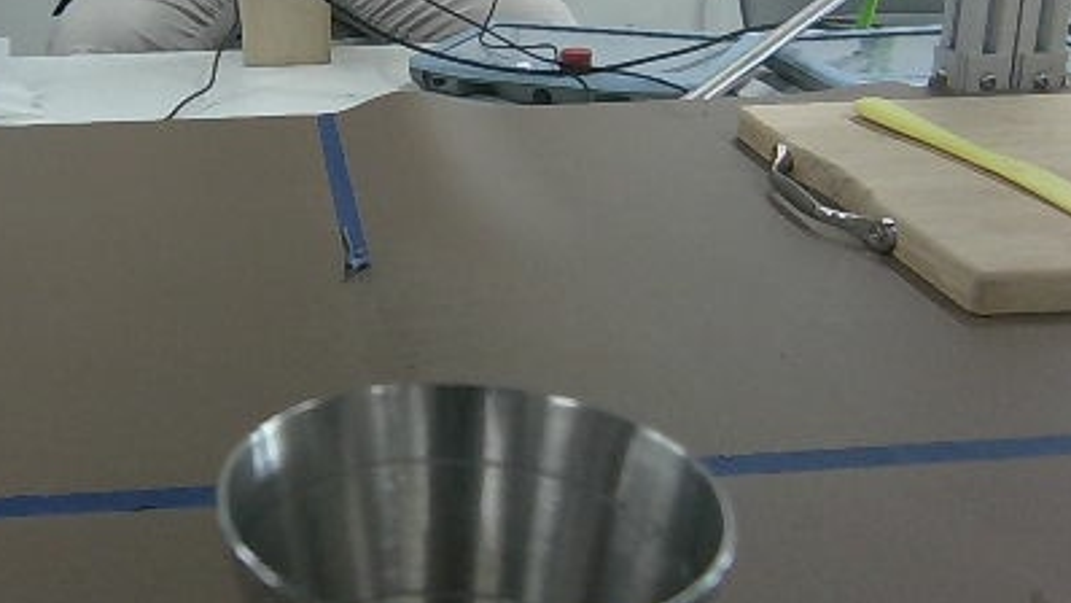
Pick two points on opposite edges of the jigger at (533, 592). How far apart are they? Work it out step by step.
Physical size ≈ 7.6 cm
Edge pixels: (243, 592), (714, 592)
Size in the image = 714 − 243 = 471 px
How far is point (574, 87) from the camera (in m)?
1.11
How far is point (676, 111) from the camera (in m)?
0.71
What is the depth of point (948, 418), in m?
0.37
